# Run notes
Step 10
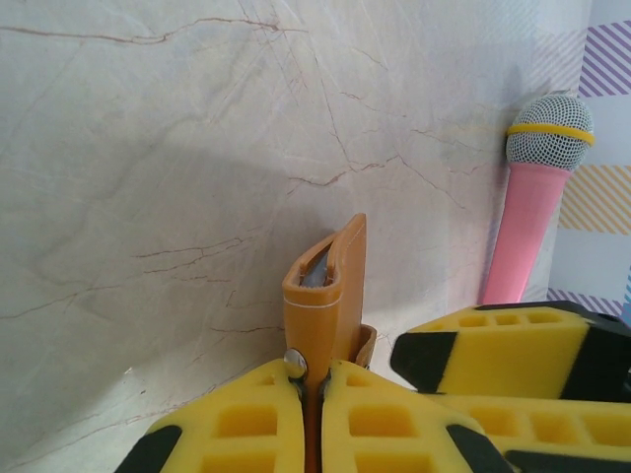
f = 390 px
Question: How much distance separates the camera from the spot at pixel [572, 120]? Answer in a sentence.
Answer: The depth is 24.3 centimeters.

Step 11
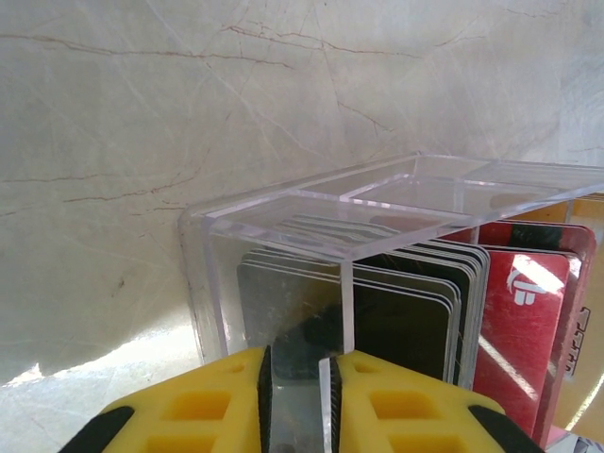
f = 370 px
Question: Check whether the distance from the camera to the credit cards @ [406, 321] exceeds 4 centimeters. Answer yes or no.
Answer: Yes.

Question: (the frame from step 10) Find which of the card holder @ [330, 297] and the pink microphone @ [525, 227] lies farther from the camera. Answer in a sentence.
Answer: I think the pink microphone.

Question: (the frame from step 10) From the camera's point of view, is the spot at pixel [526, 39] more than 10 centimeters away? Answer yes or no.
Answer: Yes.

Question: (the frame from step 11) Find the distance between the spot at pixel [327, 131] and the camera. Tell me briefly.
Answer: Somewhere near 11.6 centimeters.

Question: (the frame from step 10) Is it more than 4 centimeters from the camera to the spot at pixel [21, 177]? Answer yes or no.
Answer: Yes.

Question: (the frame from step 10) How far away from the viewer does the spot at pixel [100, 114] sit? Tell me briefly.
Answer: Depth: 8.2 centimeters.

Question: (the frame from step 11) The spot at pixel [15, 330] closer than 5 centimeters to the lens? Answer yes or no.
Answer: No.

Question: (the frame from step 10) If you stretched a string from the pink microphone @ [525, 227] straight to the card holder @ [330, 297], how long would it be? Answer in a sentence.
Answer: I'd say 23.6 centimeters.

